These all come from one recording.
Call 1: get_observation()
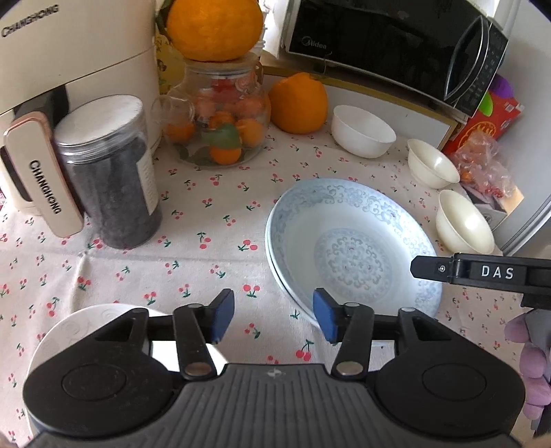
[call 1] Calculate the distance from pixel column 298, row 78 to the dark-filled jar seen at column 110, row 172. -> 29.0cm
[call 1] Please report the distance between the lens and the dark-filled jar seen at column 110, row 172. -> 14.7cm
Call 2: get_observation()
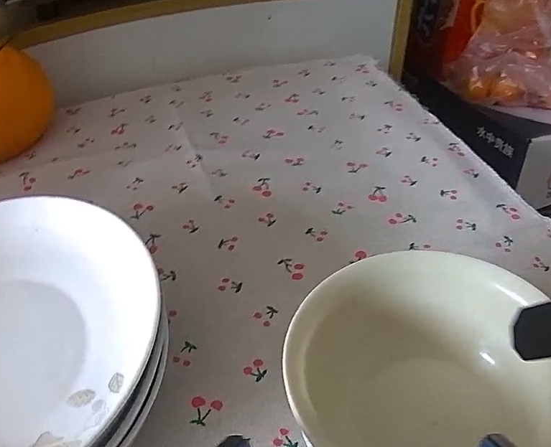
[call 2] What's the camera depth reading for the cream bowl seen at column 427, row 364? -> 20.2cm
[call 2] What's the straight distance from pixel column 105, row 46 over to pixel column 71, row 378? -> 36.3cm
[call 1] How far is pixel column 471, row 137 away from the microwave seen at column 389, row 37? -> 50.8cm
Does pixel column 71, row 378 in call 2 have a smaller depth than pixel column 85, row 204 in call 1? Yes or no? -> no
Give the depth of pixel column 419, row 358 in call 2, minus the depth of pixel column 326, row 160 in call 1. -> -14.7cm
